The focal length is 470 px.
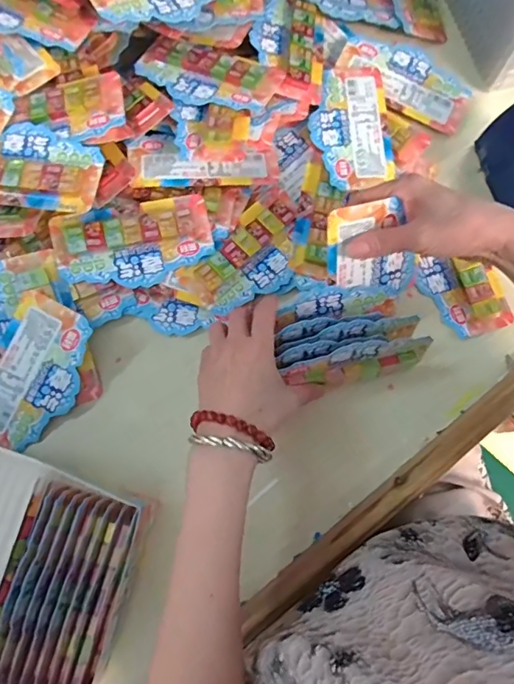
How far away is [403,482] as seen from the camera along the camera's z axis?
1.375ft

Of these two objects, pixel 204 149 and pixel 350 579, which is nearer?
pixel 350 579

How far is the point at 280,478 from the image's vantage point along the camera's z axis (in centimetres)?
43.3

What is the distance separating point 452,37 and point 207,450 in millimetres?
547

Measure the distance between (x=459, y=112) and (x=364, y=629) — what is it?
1.660 ft

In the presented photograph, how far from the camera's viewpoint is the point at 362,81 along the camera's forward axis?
506 millimetres

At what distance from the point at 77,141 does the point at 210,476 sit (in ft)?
1.034

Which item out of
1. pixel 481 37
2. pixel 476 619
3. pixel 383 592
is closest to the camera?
pixel 476 619

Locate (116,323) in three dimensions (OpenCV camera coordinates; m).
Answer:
(-0.138, -0.018, 0.458)

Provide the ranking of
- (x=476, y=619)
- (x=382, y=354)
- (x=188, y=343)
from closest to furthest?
(x=476, y=619), (x=382, y=354), (x=188, y=343)

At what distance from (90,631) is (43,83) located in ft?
1.558

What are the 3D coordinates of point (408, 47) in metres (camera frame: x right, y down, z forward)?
(0.165, -0.323, 0.528)

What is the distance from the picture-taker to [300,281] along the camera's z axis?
470mm

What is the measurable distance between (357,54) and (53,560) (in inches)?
22.75

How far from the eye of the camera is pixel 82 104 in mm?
421

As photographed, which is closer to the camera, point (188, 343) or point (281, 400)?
point (281, 400)

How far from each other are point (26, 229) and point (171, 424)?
0.220m

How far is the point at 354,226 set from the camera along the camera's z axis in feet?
1.235

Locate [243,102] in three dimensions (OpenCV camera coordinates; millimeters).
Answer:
(-13, -230, 457)

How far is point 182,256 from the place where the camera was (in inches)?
17.74

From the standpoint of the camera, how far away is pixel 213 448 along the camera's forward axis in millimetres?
326

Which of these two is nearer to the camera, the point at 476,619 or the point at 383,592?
the point at 476,619

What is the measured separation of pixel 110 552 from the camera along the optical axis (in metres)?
0.367
